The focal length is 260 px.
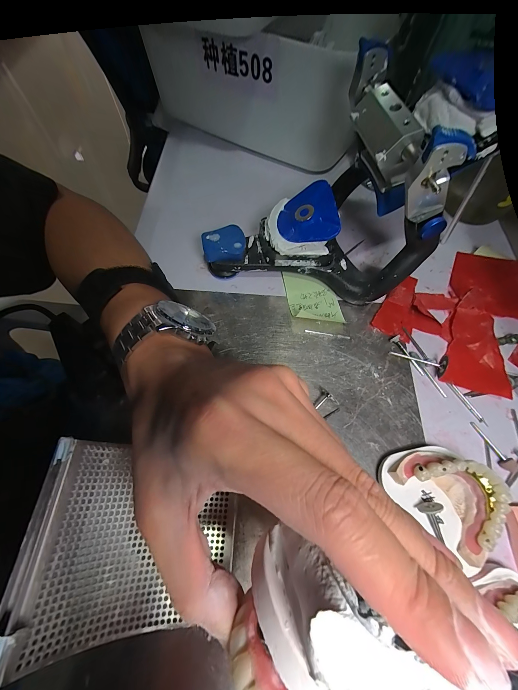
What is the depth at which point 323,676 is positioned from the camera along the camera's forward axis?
0.212 ft

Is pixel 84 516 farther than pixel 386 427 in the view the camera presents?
No

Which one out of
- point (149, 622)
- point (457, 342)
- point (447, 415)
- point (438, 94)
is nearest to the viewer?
point (149, 622)

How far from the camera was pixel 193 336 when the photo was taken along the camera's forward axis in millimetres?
159

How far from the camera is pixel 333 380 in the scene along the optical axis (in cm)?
23.3

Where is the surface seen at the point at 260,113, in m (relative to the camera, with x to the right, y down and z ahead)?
(0.002, -0.301, 0.339)

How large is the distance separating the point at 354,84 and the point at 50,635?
0.389 meters

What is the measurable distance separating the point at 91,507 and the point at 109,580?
0.041 m

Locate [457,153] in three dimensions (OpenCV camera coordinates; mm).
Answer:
(109, -105, 144)

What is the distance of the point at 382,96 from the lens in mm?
181

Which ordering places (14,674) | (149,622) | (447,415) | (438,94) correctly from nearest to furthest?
(14,674), (149,622), (438,94), (447,415)

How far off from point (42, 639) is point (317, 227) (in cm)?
30.1

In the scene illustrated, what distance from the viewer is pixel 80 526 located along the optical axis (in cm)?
14.4

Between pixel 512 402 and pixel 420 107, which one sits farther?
pixel 512 402

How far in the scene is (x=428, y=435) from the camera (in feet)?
0.710

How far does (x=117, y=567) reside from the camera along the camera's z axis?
0.151 m

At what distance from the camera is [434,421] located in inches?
8.76

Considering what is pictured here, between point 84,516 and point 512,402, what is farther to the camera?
point 512,402

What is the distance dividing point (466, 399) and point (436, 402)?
2.8 cm

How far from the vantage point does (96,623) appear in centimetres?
13.9

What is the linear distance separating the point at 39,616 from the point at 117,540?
39 mm

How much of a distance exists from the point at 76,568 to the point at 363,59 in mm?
370

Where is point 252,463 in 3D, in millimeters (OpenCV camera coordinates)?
(-2, 34, 74)
